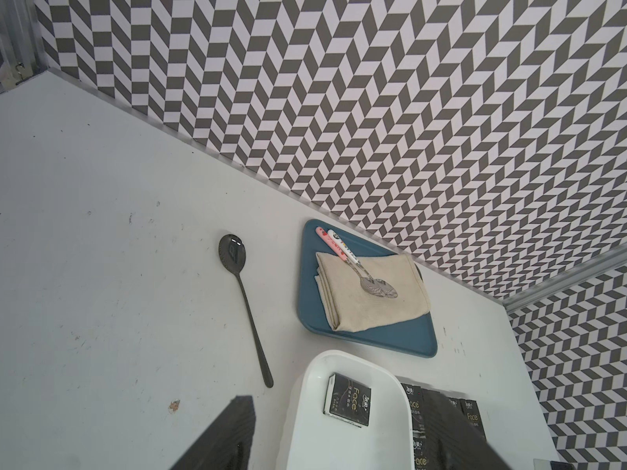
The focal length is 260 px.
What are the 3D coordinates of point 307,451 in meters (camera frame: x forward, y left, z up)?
(0.313, 0.007, -0.249)

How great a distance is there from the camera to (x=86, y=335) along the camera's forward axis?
279mm

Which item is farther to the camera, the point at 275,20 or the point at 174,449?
the point at 275,20

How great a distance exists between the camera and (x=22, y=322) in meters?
0.262

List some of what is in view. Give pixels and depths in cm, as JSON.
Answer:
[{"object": "packet there", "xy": [348, 400], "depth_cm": 35.0}]

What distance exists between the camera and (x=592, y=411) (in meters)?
0.583

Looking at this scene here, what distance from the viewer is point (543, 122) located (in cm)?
44.8

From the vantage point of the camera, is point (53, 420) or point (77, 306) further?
point (77, 306)

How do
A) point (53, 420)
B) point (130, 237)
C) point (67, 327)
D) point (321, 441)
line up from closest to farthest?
1. point (53, 420)
2. point (67, 327)
3. point (321, 441)
4. point (130, 237)

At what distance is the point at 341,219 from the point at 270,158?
20.8 cm

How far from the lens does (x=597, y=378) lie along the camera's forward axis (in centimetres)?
59.4

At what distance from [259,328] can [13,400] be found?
0.233 meters

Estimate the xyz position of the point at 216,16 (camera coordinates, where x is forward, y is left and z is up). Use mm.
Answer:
(375, 130, 278)

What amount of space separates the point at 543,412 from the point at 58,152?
113.8 centimetres

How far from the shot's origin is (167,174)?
1.399 ft

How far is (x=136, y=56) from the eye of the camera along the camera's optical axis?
1.370 ft

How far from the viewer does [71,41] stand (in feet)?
1.352

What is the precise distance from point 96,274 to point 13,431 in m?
0.143
